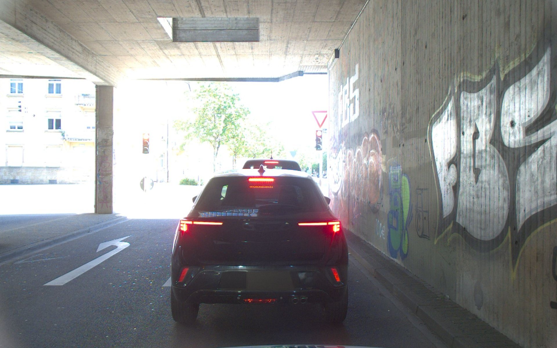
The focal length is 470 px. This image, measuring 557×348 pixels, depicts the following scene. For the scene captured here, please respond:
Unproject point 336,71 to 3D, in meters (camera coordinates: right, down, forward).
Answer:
(1.64, -2.94, 14.41)

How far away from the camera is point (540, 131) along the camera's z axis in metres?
3.81

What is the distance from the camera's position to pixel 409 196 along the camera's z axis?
7145 millimetres

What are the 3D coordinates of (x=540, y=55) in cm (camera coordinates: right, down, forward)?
(210, -90, 382)

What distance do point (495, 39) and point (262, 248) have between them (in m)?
2.95

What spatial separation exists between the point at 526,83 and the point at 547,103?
1.25 feet

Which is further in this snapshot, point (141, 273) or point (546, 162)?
point (141, 273)

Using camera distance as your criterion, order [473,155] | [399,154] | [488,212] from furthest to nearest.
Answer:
[399,154], [473,155], [488,212]

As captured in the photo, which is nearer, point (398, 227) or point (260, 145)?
point (398, 227)

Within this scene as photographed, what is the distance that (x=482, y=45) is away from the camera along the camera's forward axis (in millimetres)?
4789

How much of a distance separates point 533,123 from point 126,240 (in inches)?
336

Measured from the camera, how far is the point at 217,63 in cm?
1503

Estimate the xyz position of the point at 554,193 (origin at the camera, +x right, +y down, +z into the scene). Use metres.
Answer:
(2.09, 0.17, 3.61)

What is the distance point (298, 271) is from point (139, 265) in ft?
13.5

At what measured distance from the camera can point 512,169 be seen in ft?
14.0

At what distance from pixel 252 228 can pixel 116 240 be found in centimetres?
681

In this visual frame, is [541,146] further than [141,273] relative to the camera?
No

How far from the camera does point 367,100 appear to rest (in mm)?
9996

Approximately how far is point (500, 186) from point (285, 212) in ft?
6.71

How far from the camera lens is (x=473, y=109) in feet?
16.5

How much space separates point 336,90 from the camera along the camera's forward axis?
14.5m

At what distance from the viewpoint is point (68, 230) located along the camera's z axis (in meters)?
11.1

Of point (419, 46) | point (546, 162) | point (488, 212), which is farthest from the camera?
point (419, 46)
